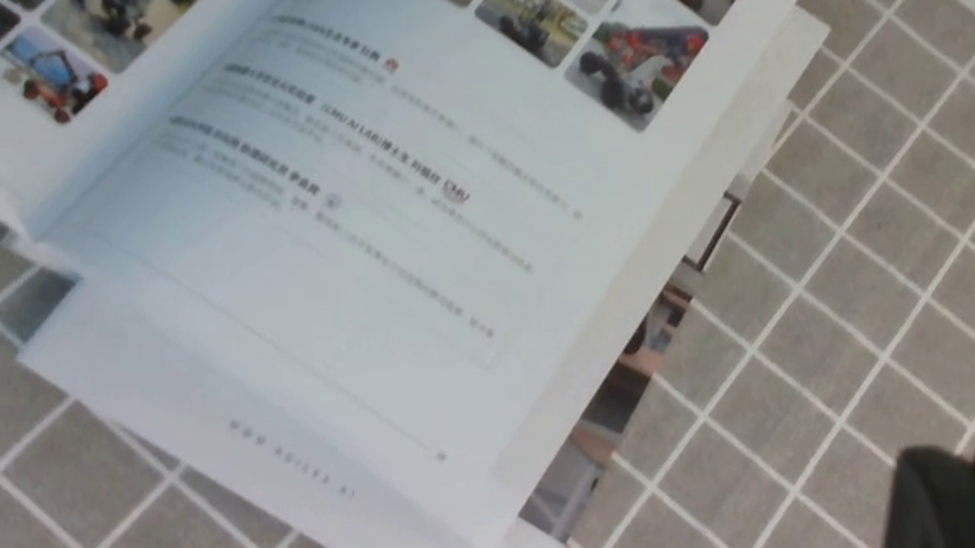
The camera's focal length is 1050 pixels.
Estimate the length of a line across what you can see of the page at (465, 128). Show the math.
Real size ≈ 18.4 cm
Edge pixels: (281, 4), (637, 245)
Apparent size = √((637 − 281)² + (245 − 4)²) = 430 px
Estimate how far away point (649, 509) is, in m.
0.437
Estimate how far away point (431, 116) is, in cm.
40.3
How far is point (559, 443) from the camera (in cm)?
41.7
